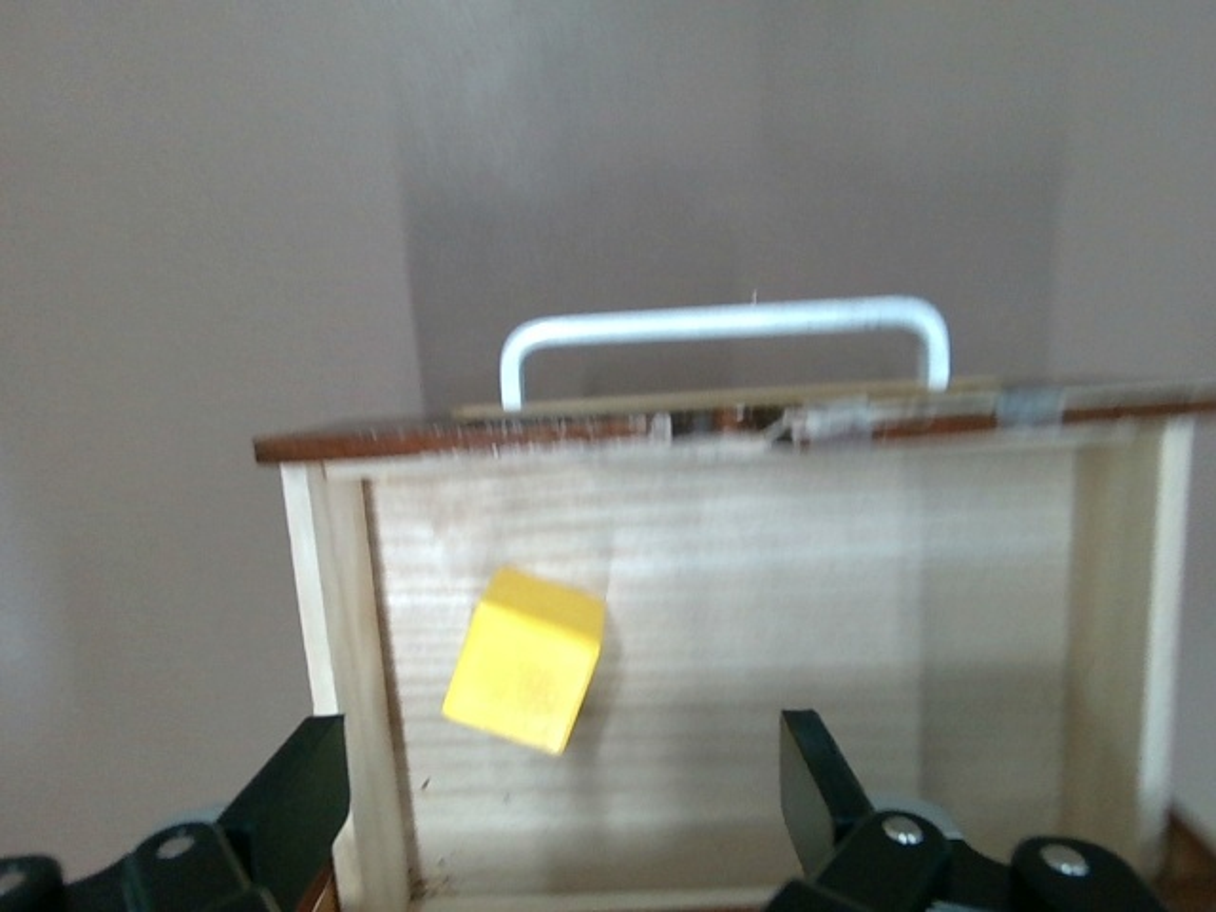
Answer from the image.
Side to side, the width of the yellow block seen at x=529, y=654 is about 4.8 cm.
